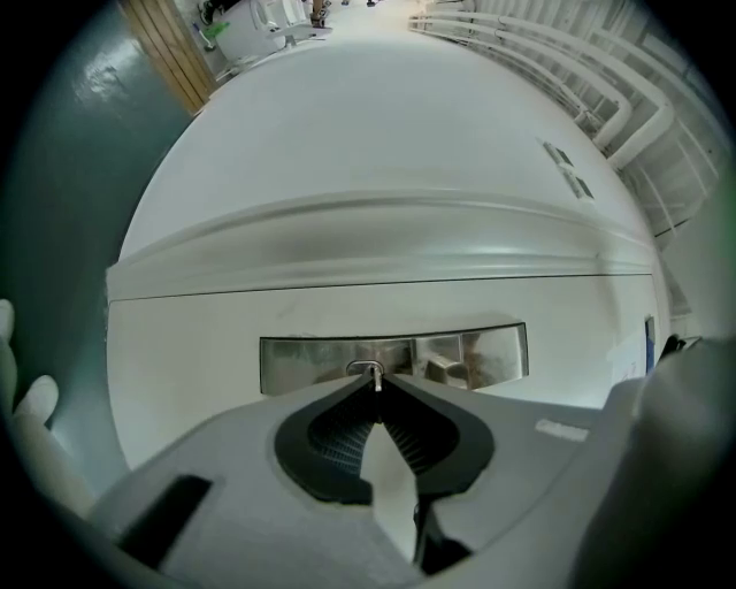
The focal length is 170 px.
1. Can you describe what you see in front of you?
I see a large white appliance-like unit through a wide, round fisheye view, with a shiny metallic recess in its front. My grey and black gripper is close to a small metal loop at that recess. White pipes run along the upper right, and a dark greenish floor is visible on the left.
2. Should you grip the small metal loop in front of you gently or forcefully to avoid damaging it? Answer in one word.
Gently
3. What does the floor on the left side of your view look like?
It is a smooth, dark greenish-grey floor with a shiny patch of reflected light.
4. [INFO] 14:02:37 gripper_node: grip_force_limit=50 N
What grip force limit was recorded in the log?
The recorded grip force limit was 50 N.
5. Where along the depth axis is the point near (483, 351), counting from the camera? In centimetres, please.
Relative to the camera, the point near (483, 351) sits at a depth of 17.0cm.
